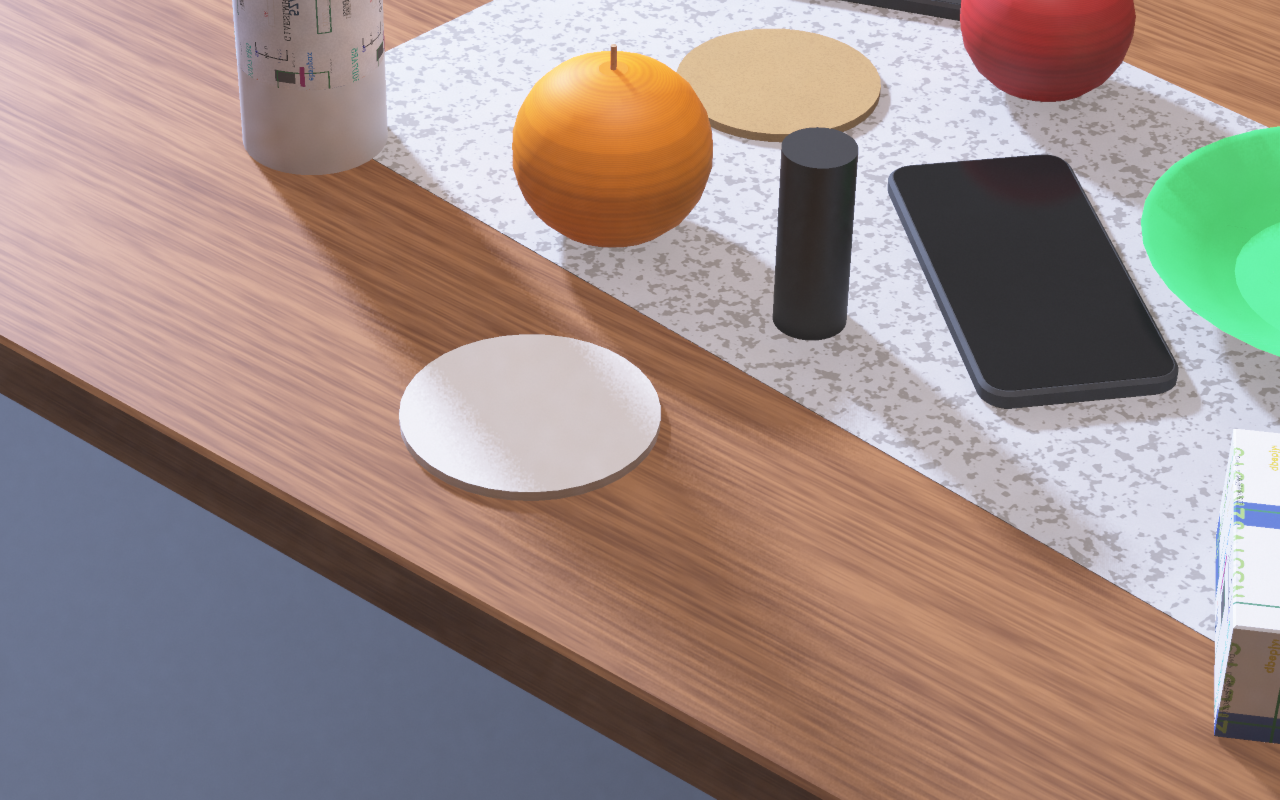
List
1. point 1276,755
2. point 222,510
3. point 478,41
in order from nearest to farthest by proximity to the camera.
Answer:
point 1276,755 → point 222,510 → point 478,41

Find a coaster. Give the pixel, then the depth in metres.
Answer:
[781,83], 1.290 metres

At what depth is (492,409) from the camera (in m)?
1.10

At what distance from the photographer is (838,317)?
1.15 meters

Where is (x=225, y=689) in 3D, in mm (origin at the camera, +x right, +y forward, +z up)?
(-268, 1959, -187)

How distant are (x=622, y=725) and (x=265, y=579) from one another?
107.3 cm

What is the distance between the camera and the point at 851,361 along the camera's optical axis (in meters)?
1.14

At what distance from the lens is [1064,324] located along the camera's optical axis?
45.05 inches

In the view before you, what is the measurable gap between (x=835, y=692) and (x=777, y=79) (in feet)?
1.25

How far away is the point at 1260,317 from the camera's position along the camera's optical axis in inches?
45.55

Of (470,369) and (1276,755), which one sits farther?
(470,369)

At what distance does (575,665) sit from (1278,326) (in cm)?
32.4

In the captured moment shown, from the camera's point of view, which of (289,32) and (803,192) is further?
(289,32)

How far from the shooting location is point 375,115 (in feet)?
4.05

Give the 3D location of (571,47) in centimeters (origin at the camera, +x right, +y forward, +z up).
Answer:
(-3.0, 131.9, 15.3)

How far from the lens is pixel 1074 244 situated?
3.897ft

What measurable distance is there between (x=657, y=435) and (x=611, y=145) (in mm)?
121

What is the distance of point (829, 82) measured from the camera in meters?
1.29
